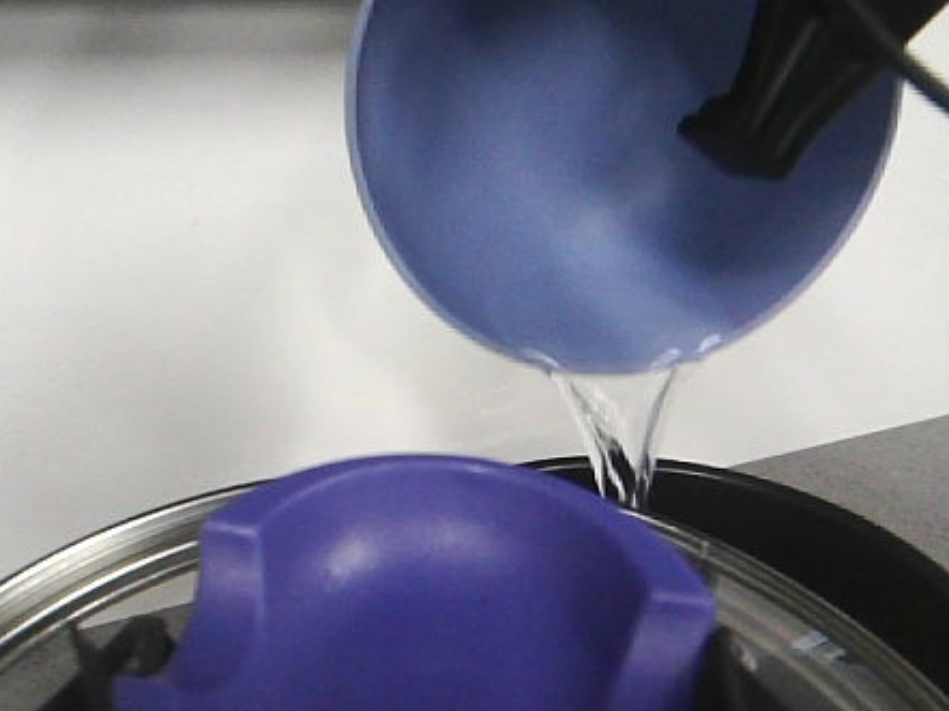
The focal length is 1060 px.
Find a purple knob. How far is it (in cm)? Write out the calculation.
Pixel: (421, 703)
Endpoints: (114, 704), (690, 704)
Size in the image = 690 - 114 = 576 px
True size ~ 5.6 cm
Distance = focal length * true size / size in the image = 1060 * 5.6 / 576 = 10.3 cm
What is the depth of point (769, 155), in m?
0.245
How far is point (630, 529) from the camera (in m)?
0.119
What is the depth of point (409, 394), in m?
0.540
